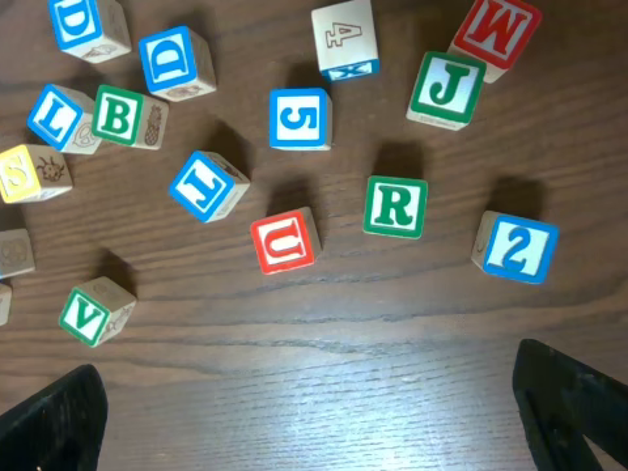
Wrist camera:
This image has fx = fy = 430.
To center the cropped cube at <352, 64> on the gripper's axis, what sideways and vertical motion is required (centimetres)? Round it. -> 3 right and 6 up
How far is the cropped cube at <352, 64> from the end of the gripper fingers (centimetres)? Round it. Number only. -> 17
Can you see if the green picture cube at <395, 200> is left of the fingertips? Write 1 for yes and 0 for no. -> 0
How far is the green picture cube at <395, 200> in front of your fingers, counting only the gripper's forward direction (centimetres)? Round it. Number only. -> 13
